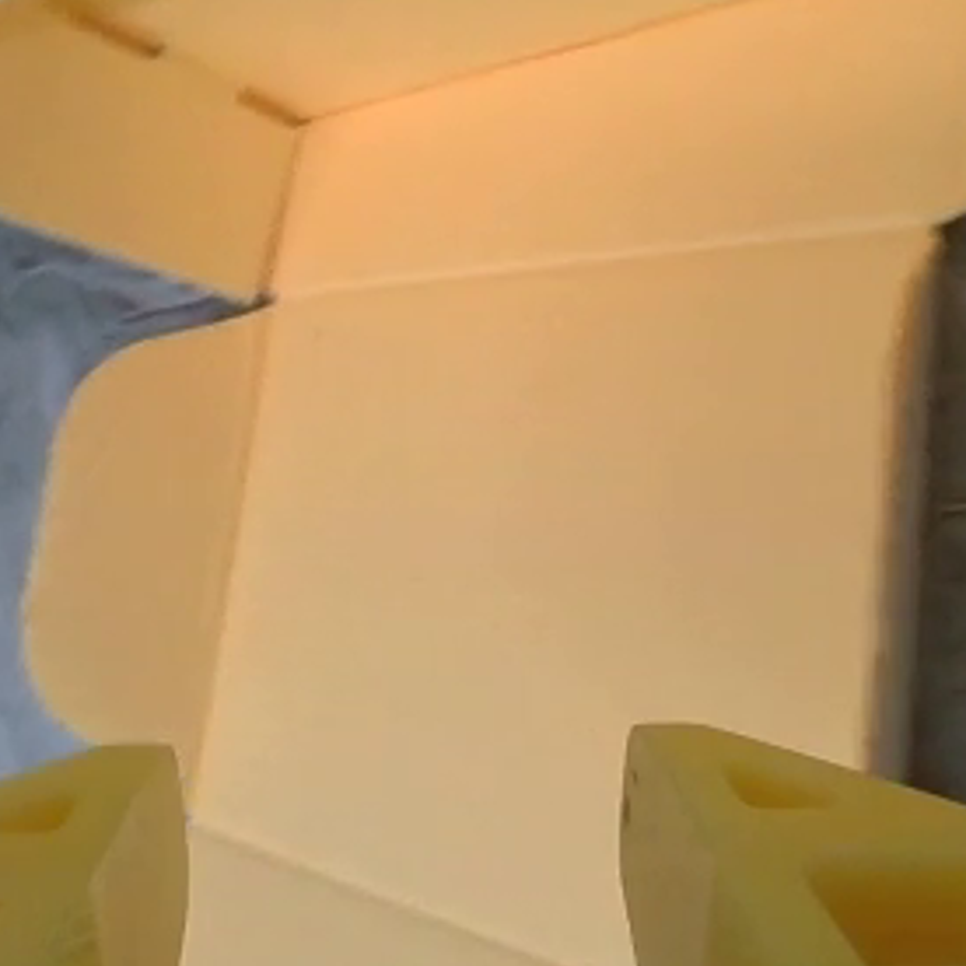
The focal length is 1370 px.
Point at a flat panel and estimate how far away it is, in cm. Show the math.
Location: (572, 495)
Opposite edges: (538, 952), (577, 271)
Span in the image = sqrt((577 - 538)^2 + (952 - 271)^2) = 682 px
True span ≈ 10.1 cm
Depth = focal length * true span / span in the image = 1370 * 10.1 / 682 = 20.3 cm
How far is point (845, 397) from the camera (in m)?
0.181
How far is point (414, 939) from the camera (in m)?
0.208
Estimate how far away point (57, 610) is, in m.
0.259
